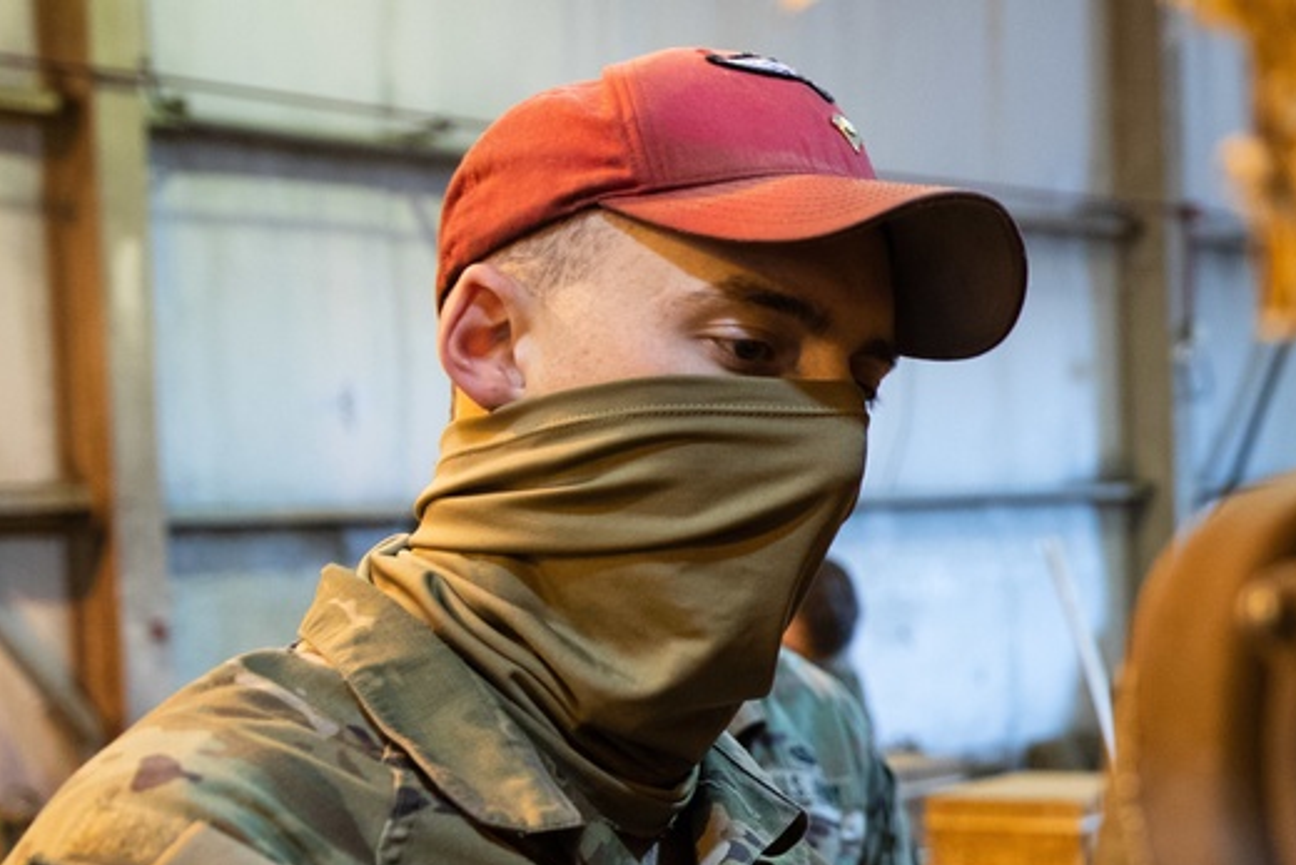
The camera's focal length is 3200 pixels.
<question>What's the depth to the red baseball cap? Give it in meters.</question>
<answer>1.64 m</answer>
